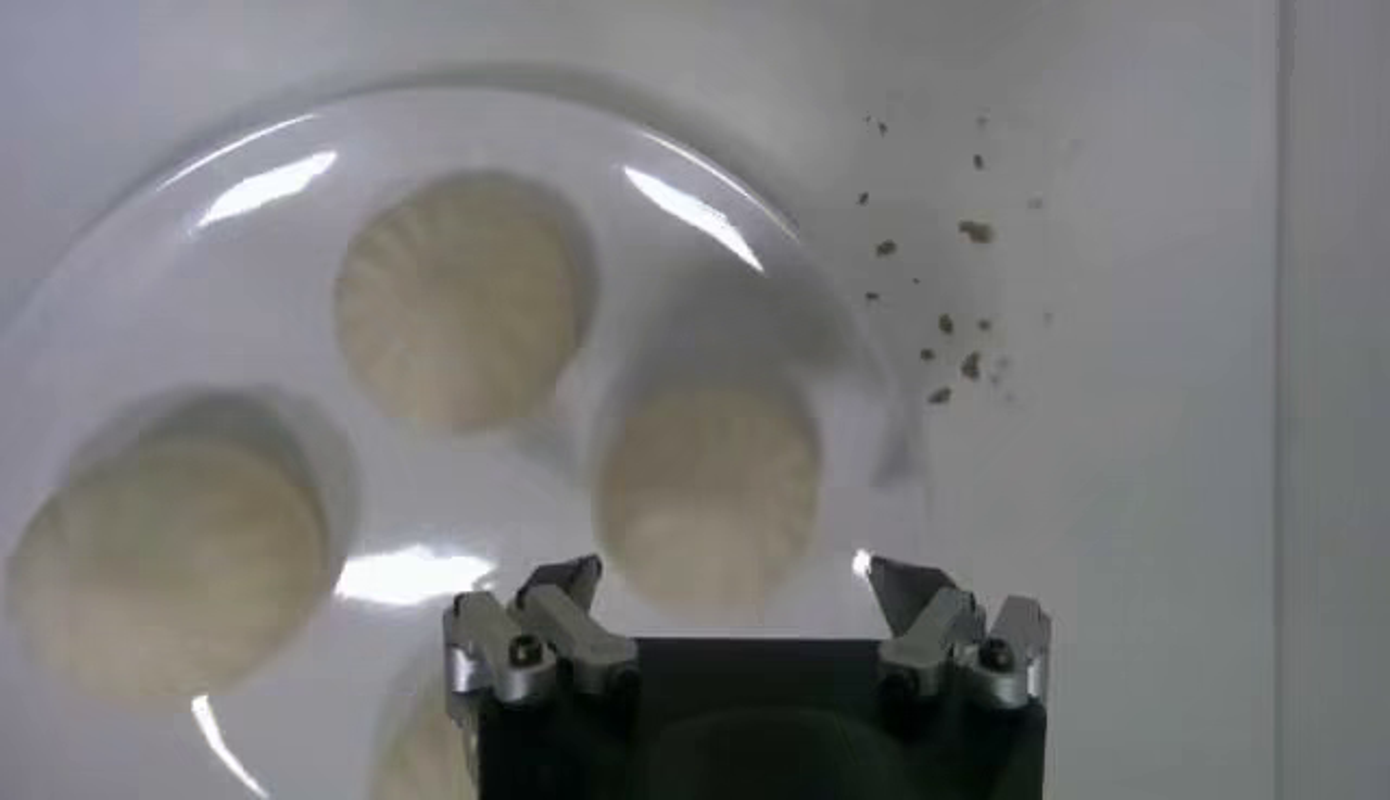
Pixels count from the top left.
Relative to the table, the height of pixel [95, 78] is 0 cm.
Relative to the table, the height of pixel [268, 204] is 2 cm.
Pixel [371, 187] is 2 cm above the table.
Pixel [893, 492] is 2 cm above the table.
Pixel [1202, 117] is 0 cm above the table.
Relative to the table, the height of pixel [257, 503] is 3 cm.
